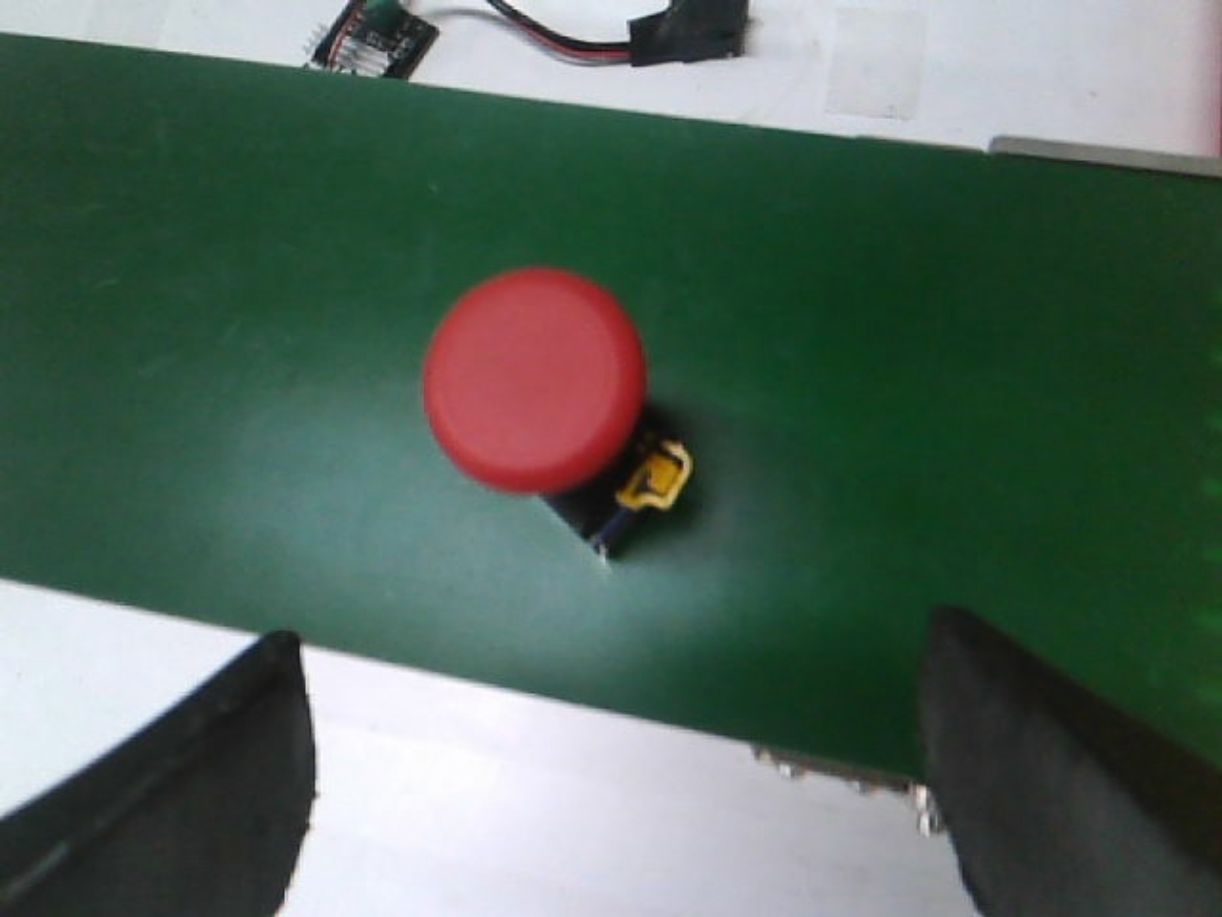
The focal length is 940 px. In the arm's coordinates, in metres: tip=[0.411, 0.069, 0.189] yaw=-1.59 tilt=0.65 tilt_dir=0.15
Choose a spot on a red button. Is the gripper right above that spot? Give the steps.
Red button: pixel (535, 379)
Spot straight below the gripper: (684, 698)
Offset right in the picture ≈ -0.018 m
Offset up in the picture ≈ 0.052 m
Picture right, in the arm's axes = (cos(yaw), sin(yaw)) = (cos(-1.59), sin(-1.59)) = (-0.019, -1.000)
Picture up, in the arm's axes = (-sin(yaw), cos(yaw)) = (1.000, -0.019)
Move = offset right * picture right + offset up * picture up = -0.018 * (-0.019, -1.000) + 0.052 * (1.000, -0.019) = (0.052, 0.017) m
Goal = tip + move = (0.411, 0.069) + (0.052, 0.017) = (0.463, 0.086) m
Length of the move = sqrt(0.052^2 + 0.017^2) = 0.055 m
Lined up (within 0.02 m)? 0.055 >= 0.02, so no
